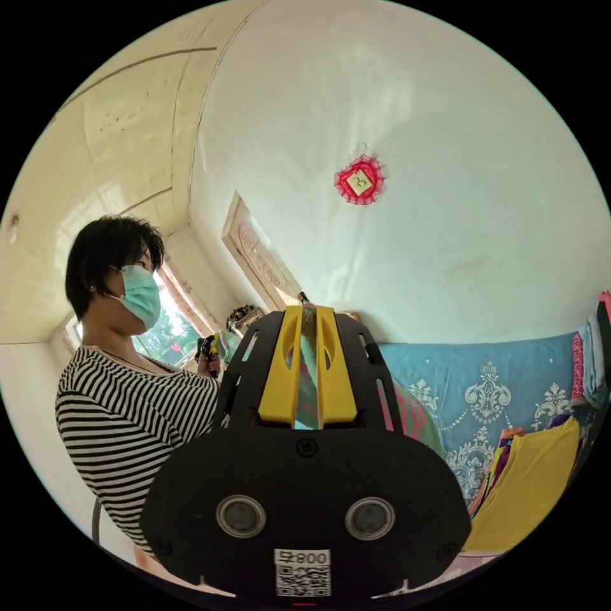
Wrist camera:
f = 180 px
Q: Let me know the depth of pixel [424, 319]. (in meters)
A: 0.98
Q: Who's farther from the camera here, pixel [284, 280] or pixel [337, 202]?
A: pixel [284, 280]
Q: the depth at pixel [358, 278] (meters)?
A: 1.17
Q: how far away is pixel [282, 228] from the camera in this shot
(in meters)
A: 1.38
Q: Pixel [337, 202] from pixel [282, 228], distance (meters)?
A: 0.60
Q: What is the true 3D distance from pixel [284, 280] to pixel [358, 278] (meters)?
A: 1.07
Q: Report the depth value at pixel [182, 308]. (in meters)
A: 3.20
